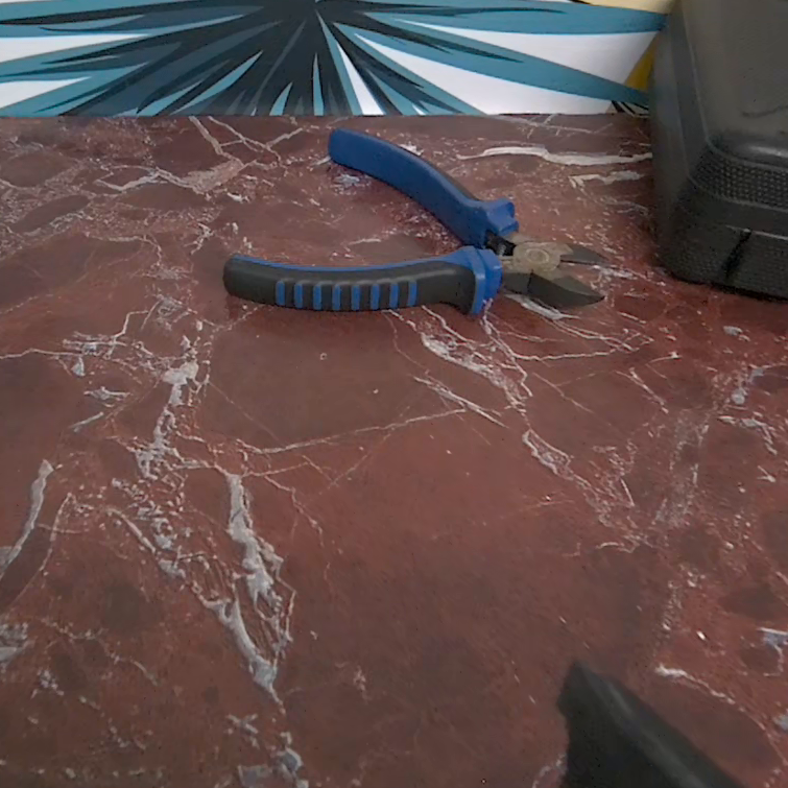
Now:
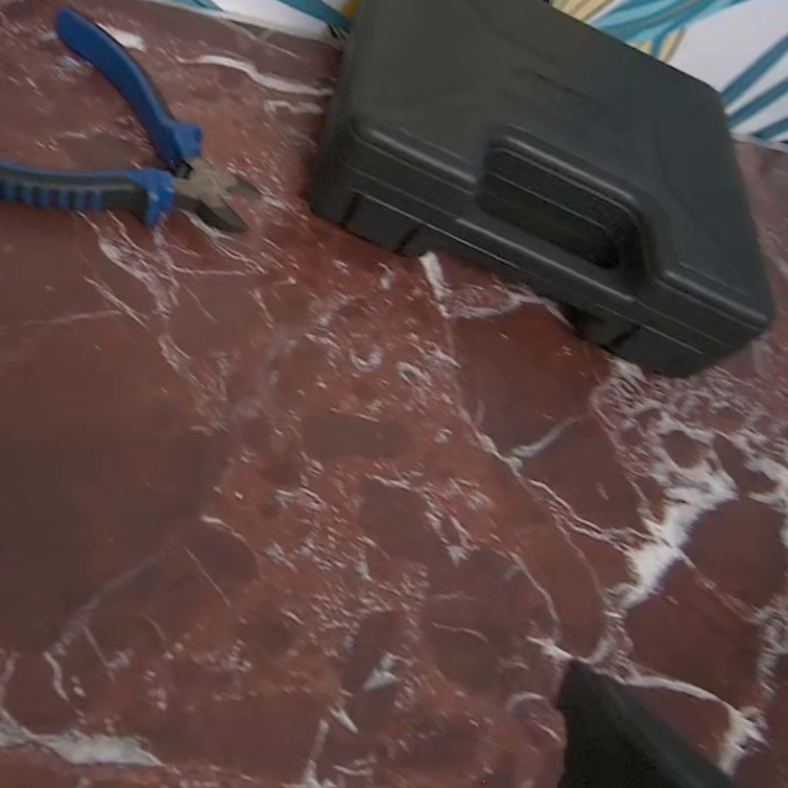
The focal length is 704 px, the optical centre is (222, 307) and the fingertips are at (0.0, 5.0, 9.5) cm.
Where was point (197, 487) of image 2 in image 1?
[636, 625]
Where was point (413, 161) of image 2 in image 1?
out of view
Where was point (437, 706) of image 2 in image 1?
out of view
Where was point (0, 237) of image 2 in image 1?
[312, 346]
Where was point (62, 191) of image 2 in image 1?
[374, 286]
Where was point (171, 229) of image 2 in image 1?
[500, 315]
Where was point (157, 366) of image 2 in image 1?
[530, 470]
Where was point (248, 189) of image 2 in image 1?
[586, 258]
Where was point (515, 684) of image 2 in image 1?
out of view
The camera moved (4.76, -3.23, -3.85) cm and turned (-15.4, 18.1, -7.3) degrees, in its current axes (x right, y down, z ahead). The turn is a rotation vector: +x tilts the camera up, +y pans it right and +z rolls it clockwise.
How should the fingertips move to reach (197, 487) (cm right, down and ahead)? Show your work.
Same point in image 1: (636, 625)
Lens distortion: small
With the camera's turn undone = (636, 625) rotated by (15.4, -18.1, 7.3) degrees = (333, 423)
Disparity in x = 333 − 197 = 136 px
Pixels from centre = 333 − 222 = 111 px
Depth = (focal length × move right − pixels from centre × move ahead) / disparity = (704 × 4.76 − 111 × (-3.85)) / 136 = (3351.04 − (-427.35)) / 136 = 3778.39 / 136 = 27.8 cm
Right of the camera ≈ -1.0 cm
Down from the camera ≈ 6.7 cm
Offset = (right, down, depth) − fingertips = (-1.0, 6.7, 27.8) − (0.0, 5.0, 9.5) = (-1.0, 1.7, 18.3) cm
Is that point where the fingertips would close? no
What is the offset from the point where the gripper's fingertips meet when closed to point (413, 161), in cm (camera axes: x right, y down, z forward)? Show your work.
Same point in image 1: out of view, so can't triangulate
Depth by eye ≈ 32.1 cm
Right of the camera ≈ 8.7 cm
Down from the camera ≈ -6.2 cm
Offset = (right, down, depth) − fingertips = (8.7, -6.2, 32.1) − (0.0, 5.0, 9.5) = (8.7, -11.2, 22.6) cm
Is that point where the fingertips would close? no
